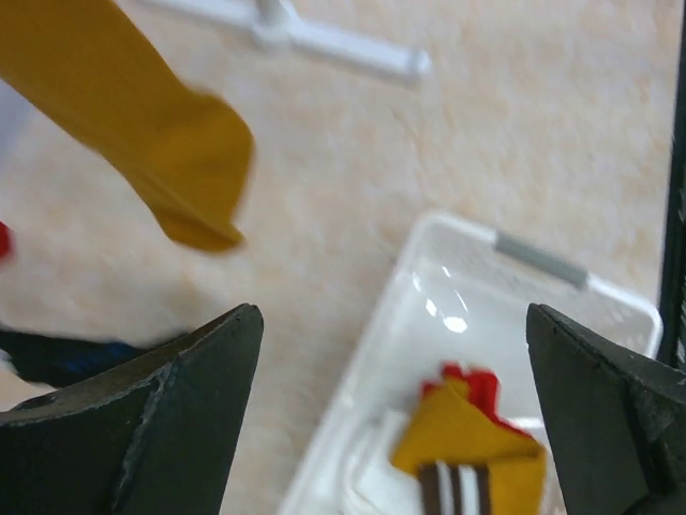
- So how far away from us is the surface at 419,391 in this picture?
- Depth: 41 cm.
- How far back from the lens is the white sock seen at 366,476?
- Close to 39 cm.
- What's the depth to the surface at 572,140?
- The surface at 572,140 sits about 48 cm away.
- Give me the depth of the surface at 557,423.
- The depth is 12 cm.
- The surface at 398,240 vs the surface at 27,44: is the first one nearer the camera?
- no
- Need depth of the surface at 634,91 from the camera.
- Roughly 50 cm from the viewpoint.
